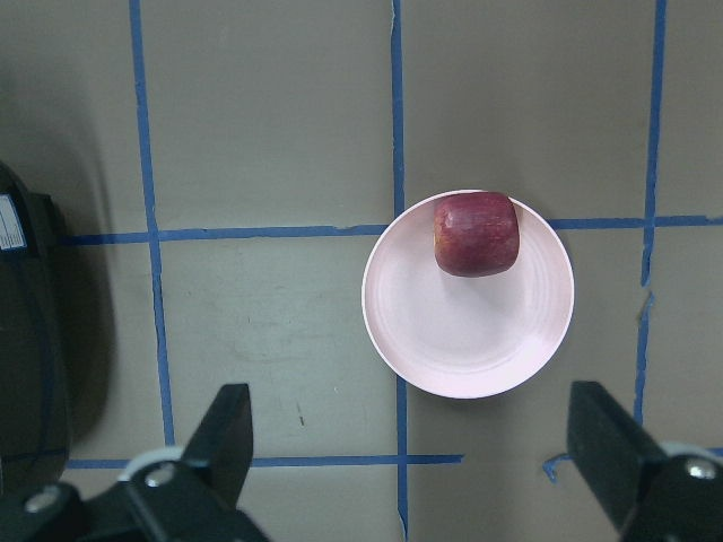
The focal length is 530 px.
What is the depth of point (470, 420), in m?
0.54
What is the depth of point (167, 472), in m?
0.10
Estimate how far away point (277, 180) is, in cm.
50.5
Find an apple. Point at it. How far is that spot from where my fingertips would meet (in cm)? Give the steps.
Where the fingertips would meet: at (408, 397), depth ≈ 15.9 cm
Apple: at (476, 223), depth ≈ 43.4 cm
Forward = object depth - fingertip depth = 43.4 - 15.9 = 27.5 cm
Right of the fingertips ≈ 7.5 cm
Down from the fingertips ≈ -7.6 cm
Distance = sqrt(forward^2 + right^2 + down^2) = sqrt(27.5^2 + 7.5^2 + (-7.6)^2) = 29.5 cm
